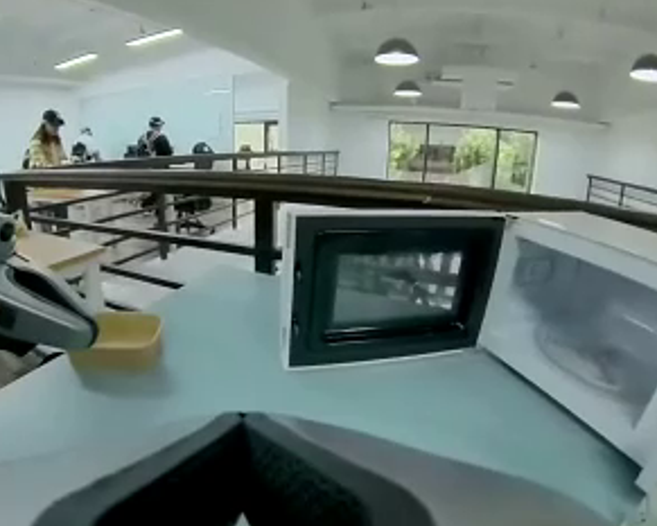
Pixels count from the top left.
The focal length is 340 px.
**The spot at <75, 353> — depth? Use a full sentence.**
The distance from the camera to the spot at <75, 353> is 0.445 m.

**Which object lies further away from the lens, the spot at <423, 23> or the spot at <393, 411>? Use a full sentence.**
For the spot at <423, 23> versus the spot at <393, 411>, the deeper object is the spot at <423, 23>.

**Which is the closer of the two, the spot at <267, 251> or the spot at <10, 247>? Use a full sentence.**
Weighing the spot at <267, 251> against the spot at <10, 247> for camera distance, the nearer is the spot at <10, 247>.

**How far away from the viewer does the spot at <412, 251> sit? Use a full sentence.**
The spot at <412, 251> lies at roughly 0.515 m from the camera.

